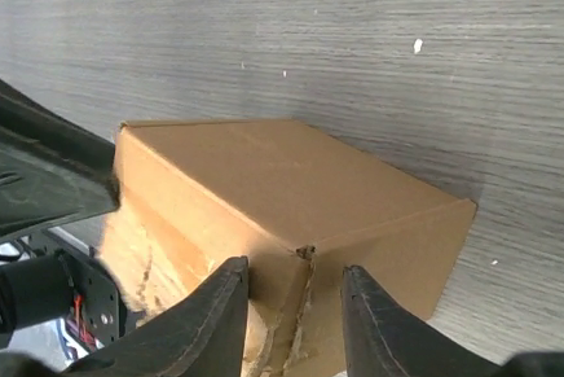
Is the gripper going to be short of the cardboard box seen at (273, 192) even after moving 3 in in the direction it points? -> nope
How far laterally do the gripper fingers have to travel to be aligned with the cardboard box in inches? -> left by 0.3
